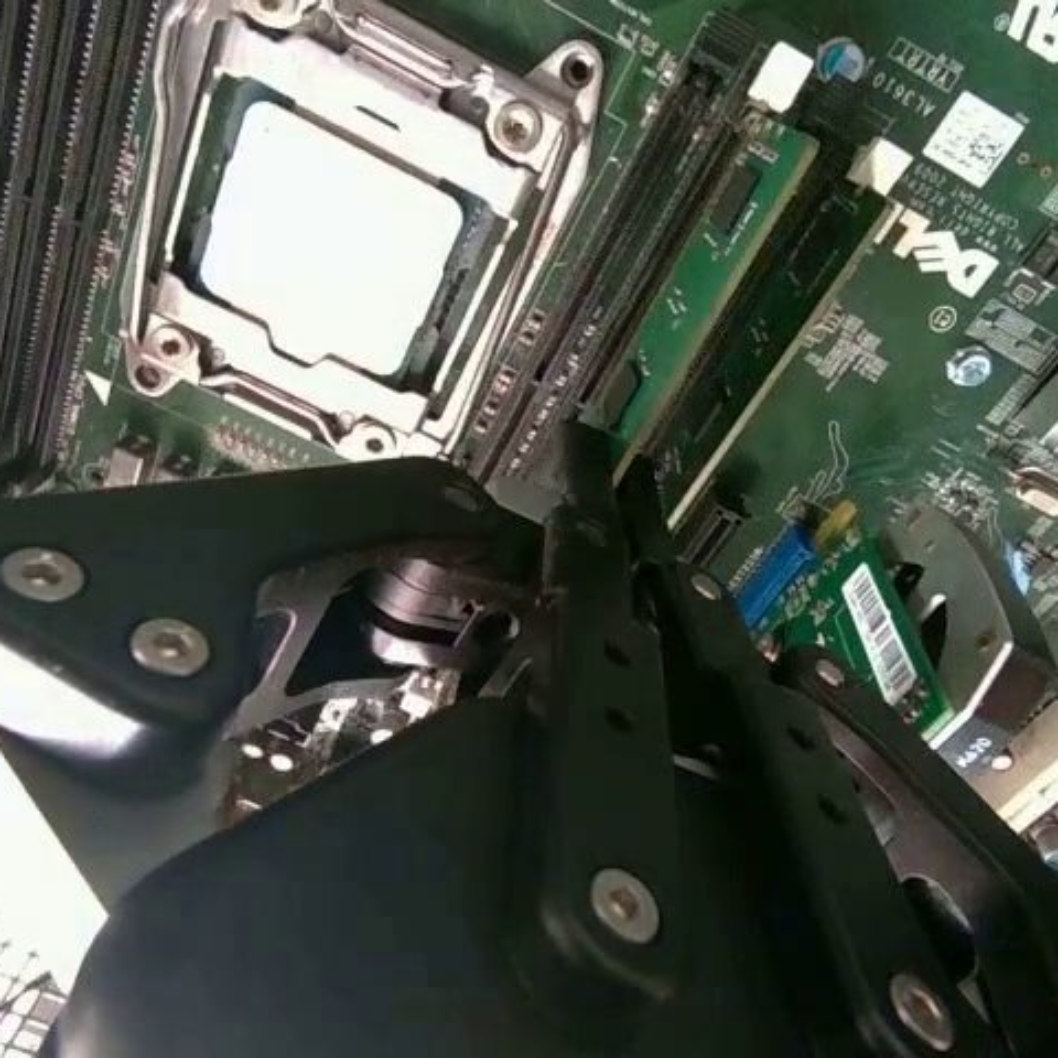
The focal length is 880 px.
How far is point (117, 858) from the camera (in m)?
0.069
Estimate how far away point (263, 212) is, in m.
0.163
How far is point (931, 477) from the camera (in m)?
0.183
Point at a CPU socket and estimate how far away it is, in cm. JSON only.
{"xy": [364, 188], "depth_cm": 15.9}
